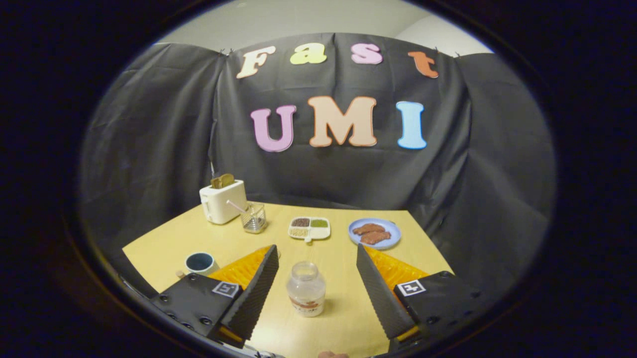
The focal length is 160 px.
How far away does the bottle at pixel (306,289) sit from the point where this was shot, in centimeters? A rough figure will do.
~19 cm
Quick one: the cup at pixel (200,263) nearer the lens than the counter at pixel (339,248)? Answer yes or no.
yes
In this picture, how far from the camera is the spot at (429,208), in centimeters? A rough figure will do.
~76 cm
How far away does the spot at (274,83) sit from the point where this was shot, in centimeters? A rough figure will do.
~77 cm
